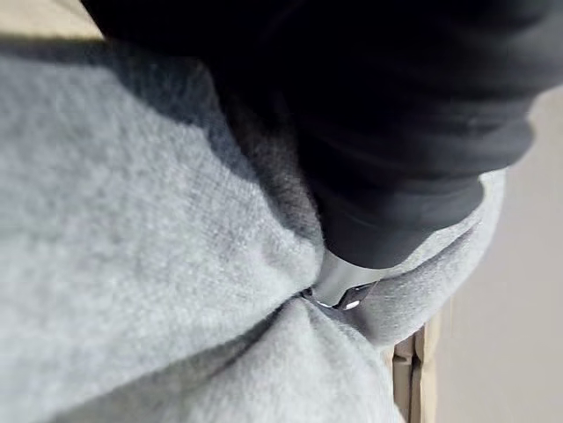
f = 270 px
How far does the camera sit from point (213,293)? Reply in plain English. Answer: Looking through the camera, point (213,293) is about 0.058 meters away.
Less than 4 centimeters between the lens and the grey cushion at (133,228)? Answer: no
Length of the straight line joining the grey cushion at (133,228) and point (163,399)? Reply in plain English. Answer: A straight line from the grey cushion at (133,228) to point (163,399) would be 0.032 meters long.
